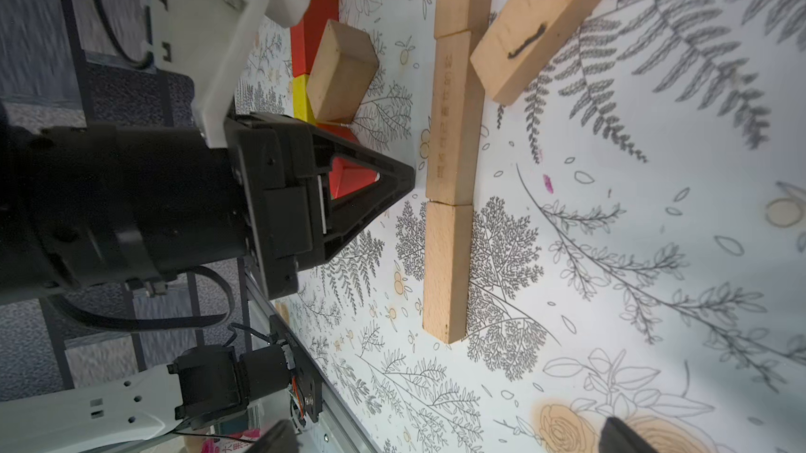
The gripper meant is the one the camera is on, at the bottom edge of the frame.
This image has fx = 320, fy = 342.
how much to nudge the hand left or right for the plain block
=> left 73 millimetres
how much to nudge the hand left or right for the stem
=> right 2 millimetres
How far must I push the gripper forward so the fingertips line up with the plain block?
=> approximately 186 millimetres
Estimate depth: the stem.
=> approximately 164 millimetres
